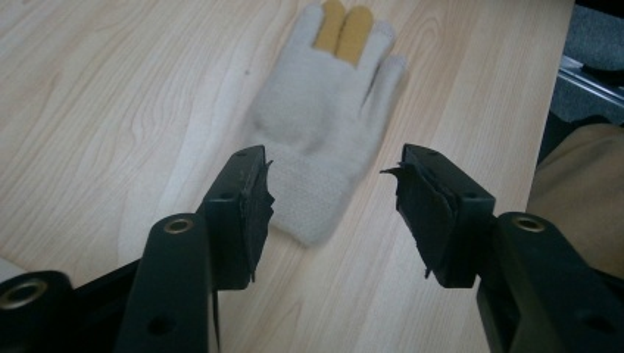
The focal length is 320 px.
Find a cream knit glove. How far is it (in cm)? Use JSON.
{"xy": [325, 99], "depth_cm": 22.7}
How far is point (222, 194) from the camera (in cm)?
8.0
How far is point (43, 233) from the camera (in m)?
0.199
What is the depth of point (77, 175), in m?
0.211
